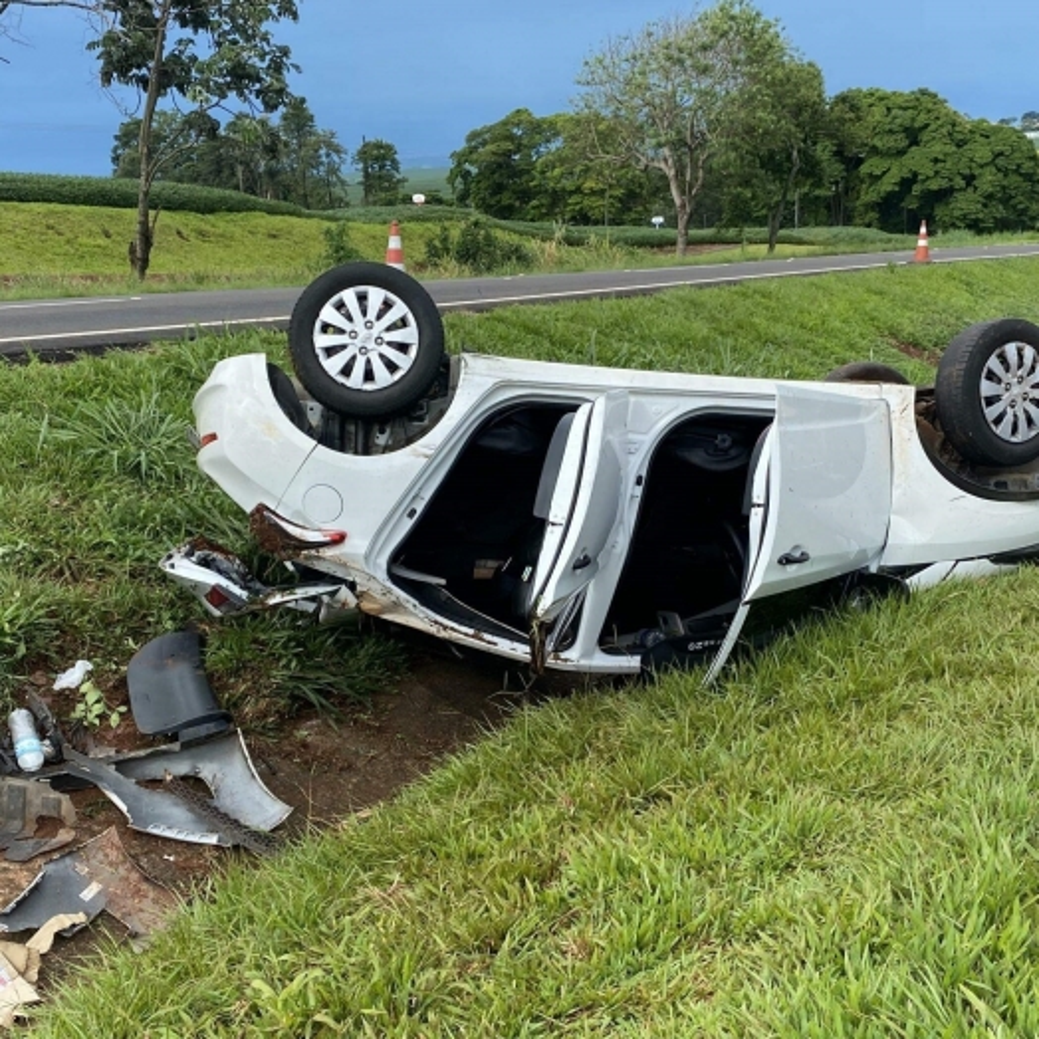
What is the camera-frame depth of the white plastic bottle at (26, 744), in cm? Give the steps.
Opposite edges: (18, 708), (34, 772)
Real size parallel to the image plane: about 23.0 cm
Apparent size = sqrt((34 - 18)^2 + (772 - 708)^2) = 66 px
Focal length: about 990 px
Depth = focal length * real size / apparent size = 990 * 23.0 / 66 = 345.0 cm
